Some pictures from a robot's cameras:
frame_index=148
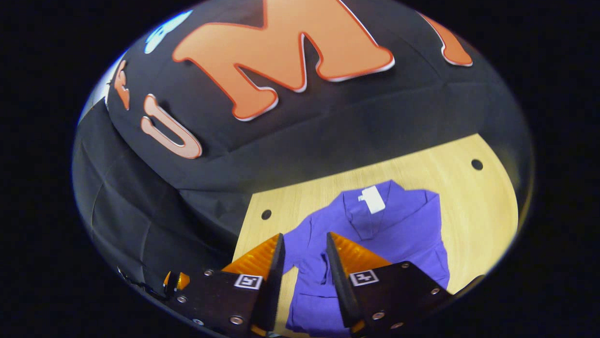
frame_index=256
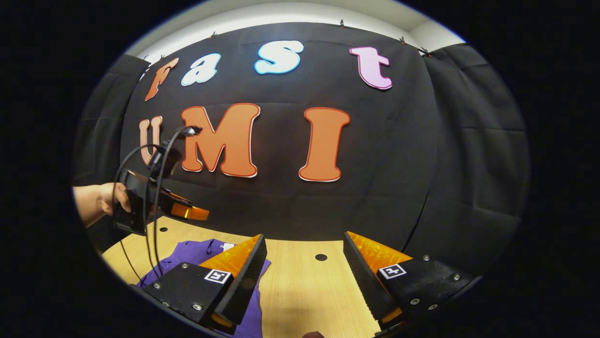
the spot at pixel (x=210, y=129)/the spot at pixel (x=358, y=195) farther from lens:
The spot at pixel (x=358, y=195)
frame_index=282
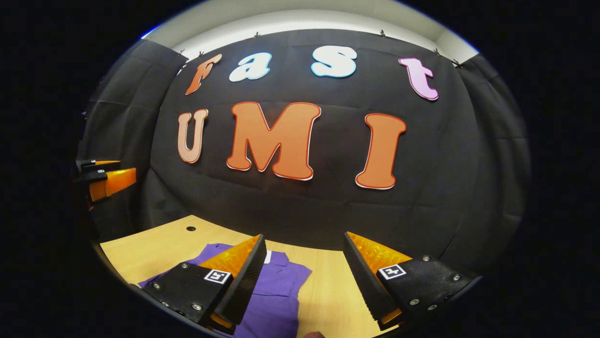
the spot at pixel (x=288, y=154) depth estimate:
52 centimeters
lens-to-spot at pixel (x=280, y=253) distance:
54 centimeters
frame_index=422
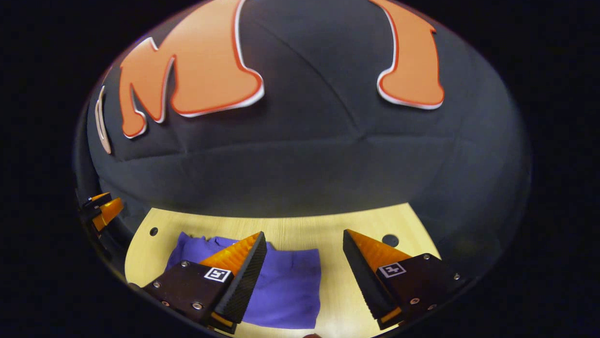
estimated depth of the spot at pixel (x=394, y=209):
43 centimeters
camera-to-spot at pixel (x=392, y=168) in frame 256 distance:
55 centimeters
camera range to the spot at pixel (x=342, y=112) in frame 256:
49 centimeters
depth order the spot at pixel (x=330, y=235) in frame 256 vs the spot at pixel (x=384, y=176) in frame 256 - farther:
The spot at pixel (x=330, y=235) in frame 256
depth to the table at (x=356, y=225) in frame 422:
40 centimeters
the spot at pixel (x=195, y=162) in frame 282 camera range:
63 centimeters
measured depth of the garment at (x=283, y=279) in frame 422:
26 centimeters
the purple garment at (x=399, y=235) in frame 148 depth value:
30 centimeters
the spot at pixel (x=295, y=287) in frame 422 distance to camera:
24 centimeters
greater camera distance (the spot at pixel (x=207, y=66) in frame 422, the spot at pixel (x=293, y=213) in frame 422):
The spot at pixel (x=293, y=213) in frame 422
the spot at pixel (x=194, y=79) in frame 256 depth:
46 centimeters
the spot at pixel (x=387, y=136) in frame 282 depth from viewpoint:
46 centimeters
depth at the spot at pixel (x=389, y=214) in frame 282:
52 centimeters
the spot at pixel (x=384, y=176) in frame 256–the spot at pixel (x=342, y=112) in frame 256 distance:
33 centimeters
